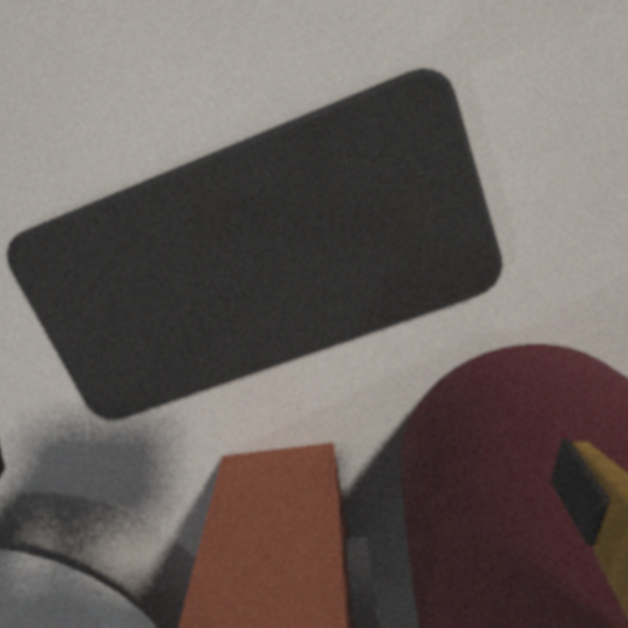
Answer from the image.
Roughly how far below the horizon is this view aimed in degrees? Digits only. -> 70
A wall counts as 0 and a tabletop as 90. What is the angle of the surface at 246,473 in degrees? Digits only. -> 0
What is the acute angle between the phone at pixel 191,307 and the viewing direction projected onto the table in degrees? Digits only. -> 70
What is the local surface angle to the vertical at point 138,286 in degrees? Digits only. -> 90
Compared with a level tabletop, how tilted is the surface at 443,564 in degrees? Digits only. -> 88
